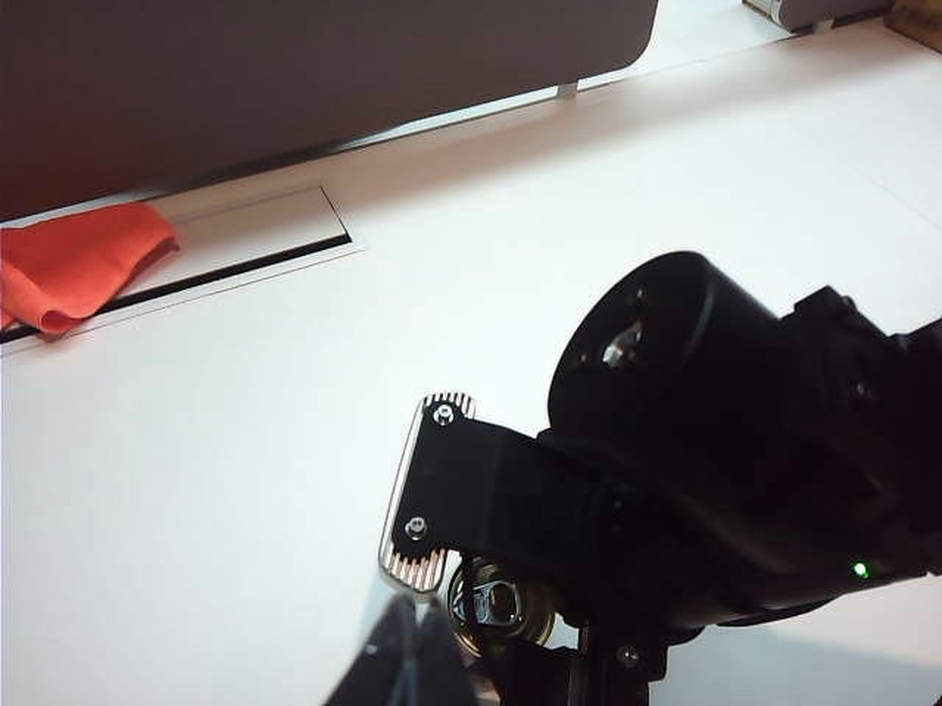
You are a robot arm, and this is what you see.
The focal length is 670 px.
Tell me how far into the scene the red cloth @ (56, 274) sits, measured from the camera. 565 mm
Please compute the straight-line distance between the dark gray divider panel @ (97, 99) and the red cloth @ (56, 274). 149 mm
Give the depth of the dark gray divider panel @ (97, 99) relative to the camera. 551 mm
